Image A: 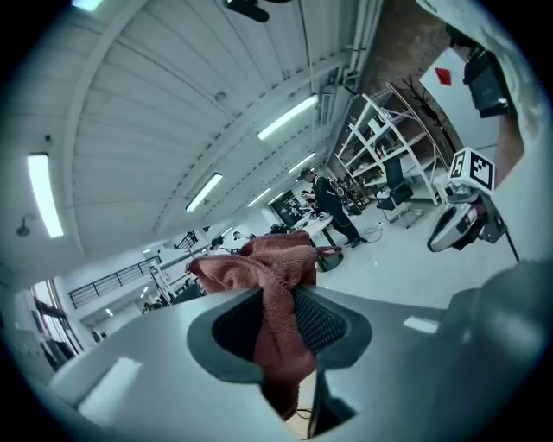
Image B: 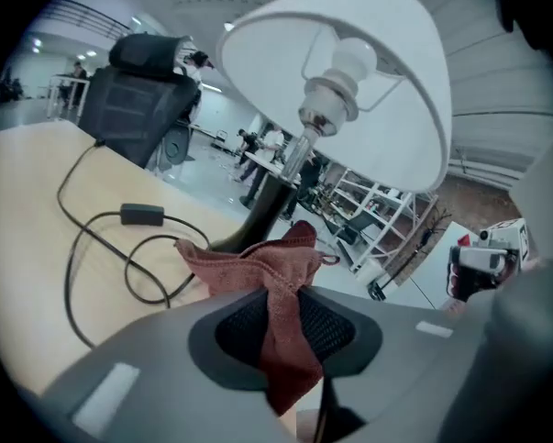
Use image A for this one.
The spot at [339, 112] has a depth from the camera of 264 centimeters.
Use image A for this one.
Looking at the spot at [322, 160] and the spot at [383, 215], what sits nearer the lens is the spot at [383, 215].
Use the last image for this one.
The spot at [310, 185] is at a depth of 215 centimeters.
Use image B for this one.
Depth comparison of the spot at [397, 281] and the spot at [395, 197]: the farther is the spot at [395, 197].
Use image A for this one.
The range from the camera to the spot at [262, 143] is 282 centimeters.
